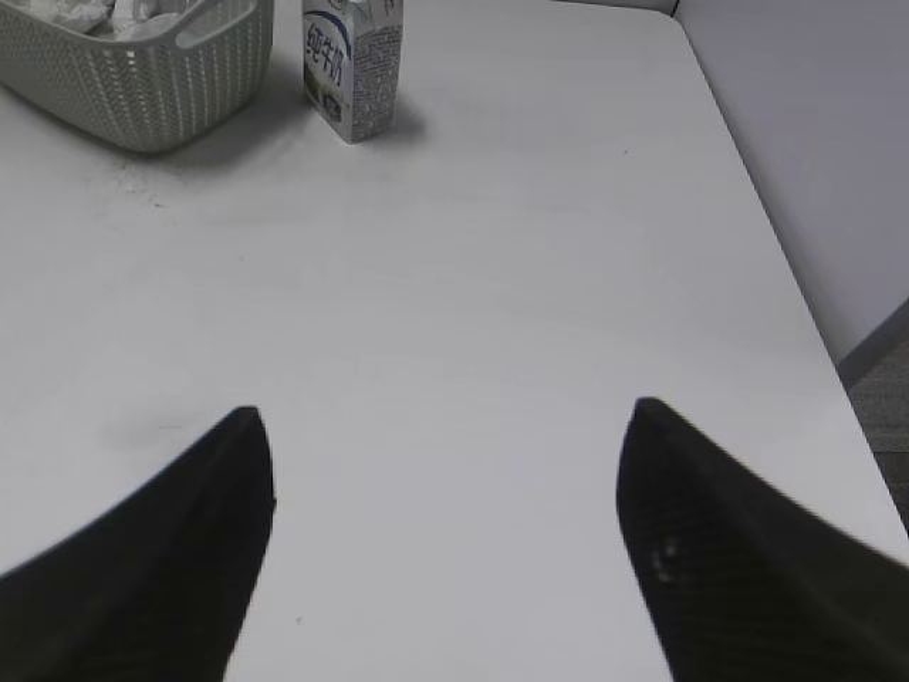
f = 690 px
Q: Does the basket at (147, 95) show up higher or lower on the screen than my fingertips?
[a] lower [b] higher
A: b
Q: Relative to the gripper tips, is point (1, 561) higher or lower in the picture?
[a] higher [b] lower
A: b
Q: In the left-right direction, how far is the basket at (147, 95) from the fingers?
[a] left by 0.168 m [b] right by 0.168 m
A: a
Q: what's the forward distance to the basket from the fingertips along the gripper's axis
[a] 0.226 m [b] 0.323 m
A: b
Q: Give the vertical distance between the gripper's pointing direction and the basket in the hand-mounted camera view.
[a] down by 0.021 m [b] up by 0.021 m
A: b
